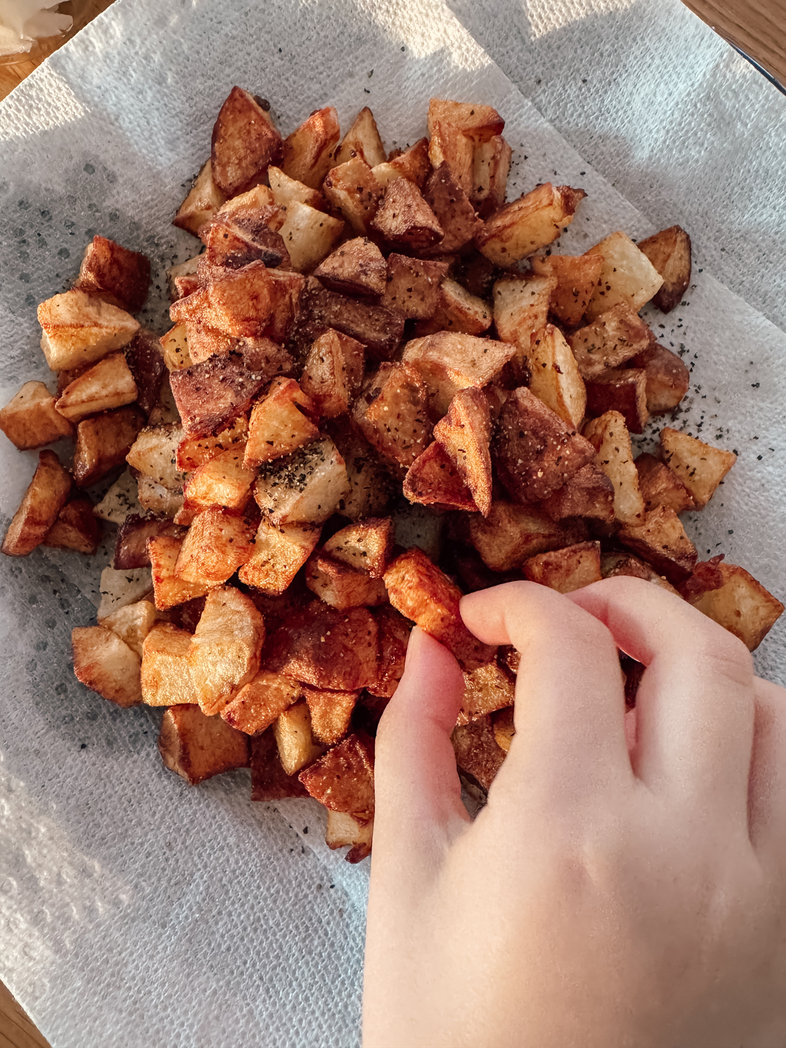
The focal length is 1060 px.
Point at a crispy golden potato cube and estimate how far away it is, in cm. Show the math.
Location: (224, 648)
Edges: (210, 716), (237, 589)
Apparent size = √((237 − 210)² + (716 − 589)²) = 130 px
Actual size ≈ 2.6 cm
Distance = focal length × actual size / apparent size = 1060 × 2.6 / 130 = 21.2 cm
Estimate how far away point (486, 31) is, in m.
0.245
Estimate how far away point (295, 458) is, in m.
0.211
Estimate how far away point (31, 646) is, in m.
0.230
